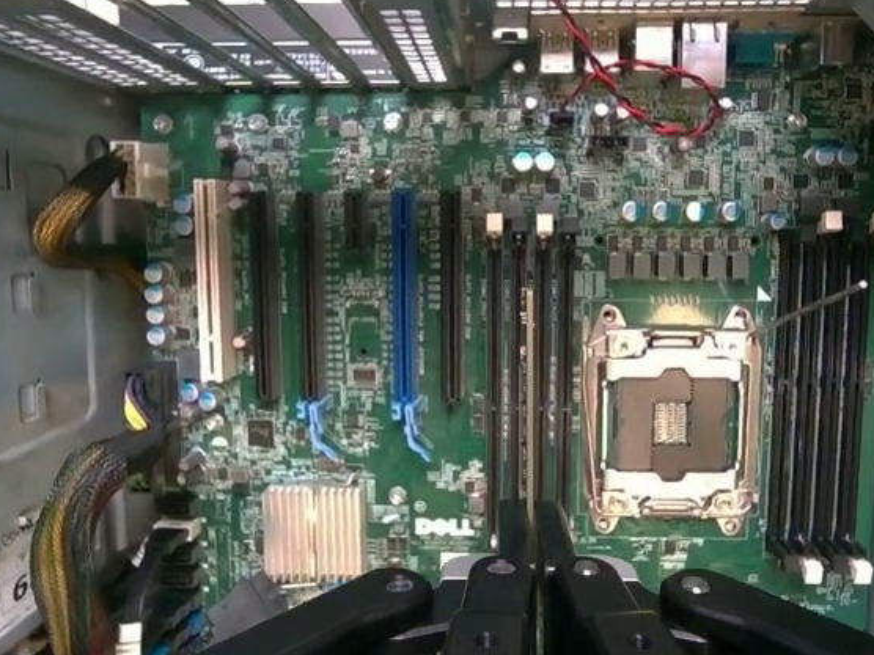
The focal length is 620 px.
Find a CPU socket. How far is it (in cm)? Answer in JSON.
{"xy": [672, 393], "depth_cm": 26.9}
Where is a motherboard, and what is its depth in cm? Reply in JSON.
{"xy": [431, 307], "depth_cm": 27.1}
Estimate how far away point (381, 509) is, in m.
0.279
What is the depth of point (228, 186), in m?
0.258
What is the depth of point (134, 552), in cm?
27.4
